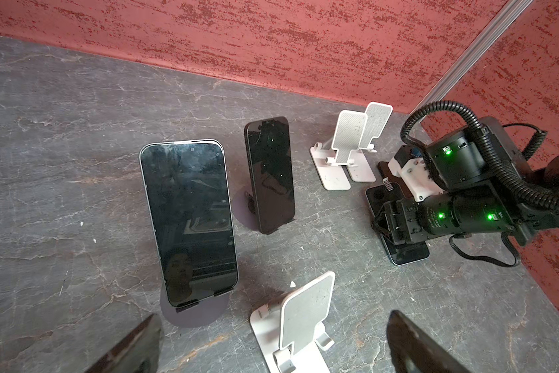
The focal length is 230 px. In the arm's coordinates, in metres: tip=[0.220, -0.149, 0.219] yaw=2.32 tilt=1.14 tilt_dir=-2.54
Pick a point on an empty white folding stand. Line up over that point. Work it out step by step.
Empty white folding stand: pixel (304, 309)
Where the gripper would land: (215, 360)
Gap right in the picture ≈ 0.065 m
Gap up in the picture ≈ 0.032 m
Picture right, in the arm's axes = (cos(yaw), sin(yaw)) = (cos(2.32), sin(2.32)) = (-0.681, 0.732)
Picture up, in the arm's axes = (-sin(yaw), cos(yaw)) = (-0.732, -0.681)
Move = gap right * picture right + gap up * picture up = 0.065 * (-0.681, 0.732) + 0.032 * (-0.732, -0.681) = (-0.068, 0.026) m
Target = tip + move = (0.220, -0.149) + (-0.068, 0.026) = (0.152, -0.123) m
Distance to move = sqrt((-0.068)^2 + 0.026^2) = 0.073 m
Lined up to begin with (within 0.02 m)? 0.073 >= 0.02, so no
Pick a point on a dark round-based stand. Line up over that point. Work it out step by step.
Dark round-based stand: pixel (196, 315)
Where the gripper would land: (215, 360)
Gap right in the picture ≈ -0.029 m
Gap up in the picture ≈ 0.041 m
Picture right, in the arm's axes = (cos(yaw), sin(yaw)) = (cos(2.32), sin(2.32)) = (-0.681, 0.732)
Picture up, in the arm's axes = (-sin(yaw), cos(yaw)) = (-0.732, -0.681)
Move = gap right * picture right + gap up * picture up = -0.029 * (-0.681, 0.732) + 0.041 * (-0.732, -0.681) = (-0.010, -0.049) m
Target = tip + move = (0.220, -0.149) + (-0.010, -0.049) = (0.210, -0.198) m
Distance to move = sqrt((-0.010)^2 + (-0.049)^2) = 0.050 m
Lined up to begin with (within 0.02 m)? 0.050 >= 0.02, so no
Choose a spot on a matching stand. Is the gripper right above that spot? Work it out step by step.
Matching stand: pixel (244, 219)
Where the gripper would land: (215, 360)
Gap right in the picture ≈ 0.020 m
Gap up in the picture ≈ 0.175 m
Picture right, in the arm's axes = (cos(yaw), sin(yaw)) = (cos(2.32), sin(2.32)) = (-0.681, 0.732)
Picture up, in the arm's axes = (-sin(yaw), cos(yaw)) = (-0.732, -0.681)
Move = gap right * picture right + gap up * picture up = 0.020 * (-0.681, 0.732) + 0.175 * (-0.732, -0.681) = (-0.142, -0.105) m
Target = tip + move = (0.220, -0.149) + (-0.142, -0.105) = (0.078, -0.254) m
Distance to move = sqrt((-0.142)^2 + (-0.105)^2) = 0.177 m
Lined up (within 0.02 m)? 0.177 >= 0.02, so no
